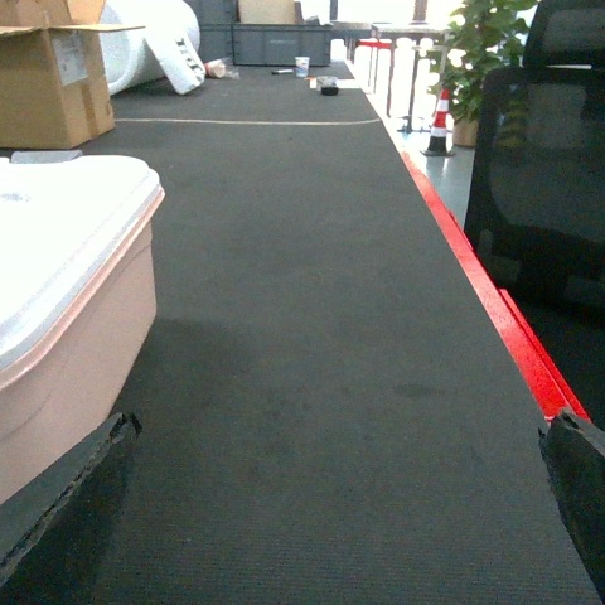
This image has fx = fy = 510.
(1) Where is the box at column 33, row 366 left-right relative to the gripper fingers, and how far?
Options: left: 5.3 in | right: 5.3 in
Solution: left: 5.3 in
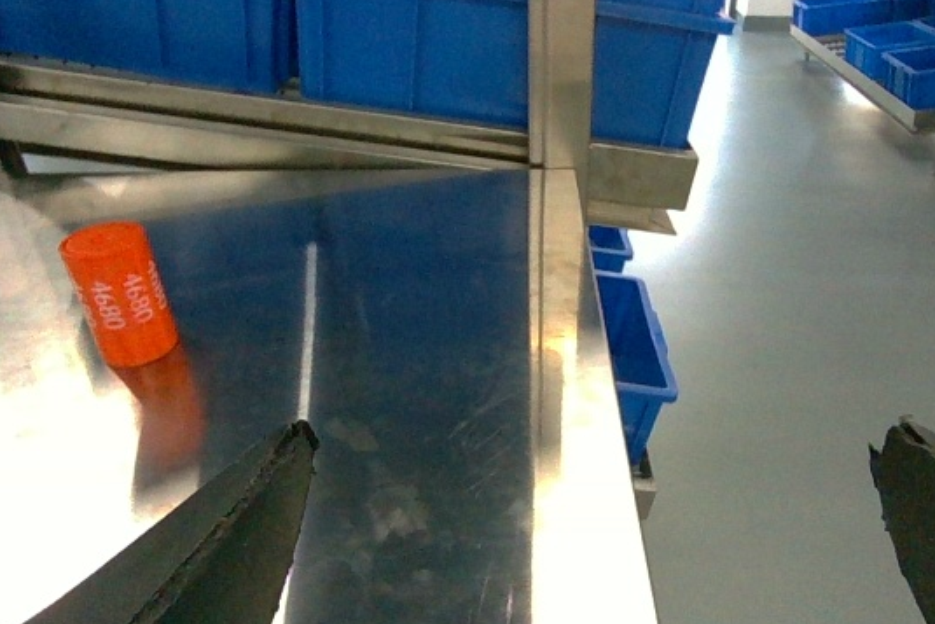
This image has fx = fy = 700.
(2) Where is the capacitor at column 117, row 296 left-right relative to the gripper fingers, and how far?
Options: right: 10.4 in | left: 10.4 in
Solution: left: 10.4 in
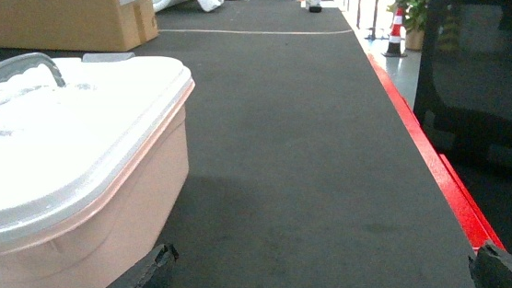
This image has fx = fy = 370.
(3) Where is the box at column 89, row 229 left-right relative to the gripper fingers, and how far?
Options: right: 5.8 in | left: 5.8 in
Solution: left: 5.8 in
